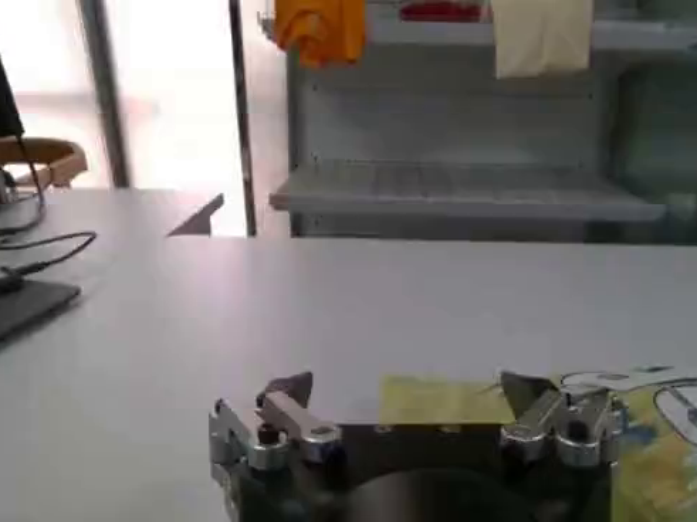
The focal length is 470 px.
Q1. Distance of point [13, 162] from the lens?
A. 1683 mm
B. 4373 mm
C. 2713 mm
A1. A.

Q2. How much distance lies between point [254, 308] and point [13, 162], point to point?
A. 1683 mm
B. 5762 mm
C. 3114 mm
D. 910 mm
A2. A.

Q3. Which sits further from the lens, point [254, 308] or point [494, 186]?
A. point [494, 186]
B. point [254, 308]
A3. A.

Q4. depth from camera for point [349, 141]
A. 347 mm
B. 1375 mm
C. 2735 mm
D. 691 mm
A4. B.

